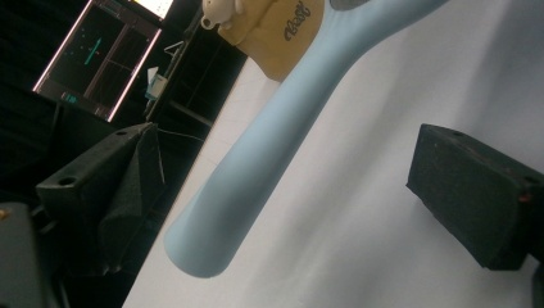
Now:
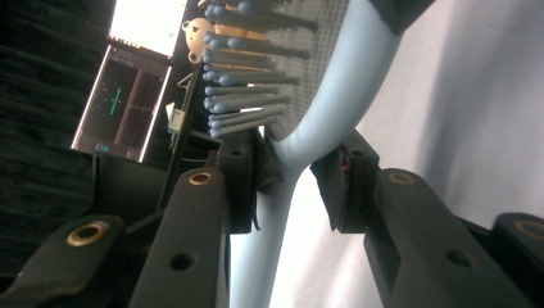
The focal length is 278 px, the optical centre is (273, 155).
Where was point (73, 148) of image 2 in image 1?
[35, 91]
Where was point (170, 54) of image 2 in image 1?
[162, 16]
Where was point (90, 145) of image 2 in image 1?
[55, 92]
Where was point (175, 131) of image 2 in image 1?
[153, 97]
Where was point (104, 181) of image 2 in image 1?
[64, 134]
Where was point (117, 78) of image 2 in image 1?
[99, 28]
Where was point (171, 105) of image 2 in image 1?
[153, 70]
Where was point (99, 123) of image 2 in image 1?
[70, 71]
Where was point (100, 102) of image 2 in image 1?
[76, 48]
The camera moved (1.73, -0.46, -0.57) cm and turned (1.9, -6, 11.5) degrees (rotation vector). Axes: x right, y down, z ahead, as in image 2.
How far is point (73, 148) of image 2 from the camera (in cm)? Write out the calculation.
In image 1: (35, 91)
Lens distortion: small
Without the rotation = (35, 91) rotated by (-1.9, 6, -11.5) degrees = (76, 147)
Parallax in x = 76 - 73 = 3 px, too small to triangulate
Depth ~ 147.4 cm
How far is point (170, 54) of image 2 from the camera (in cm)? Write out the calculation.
In image 1: (162, 16)
Lens distortion: small
Without the rotation = (162, 16) rotated by (-1.9, 6, -11.5) degrees = (173, 53)
Parallax in x = 173 - 170 = 3 px, too small to triangulate
Depth ~ 168.4 cm
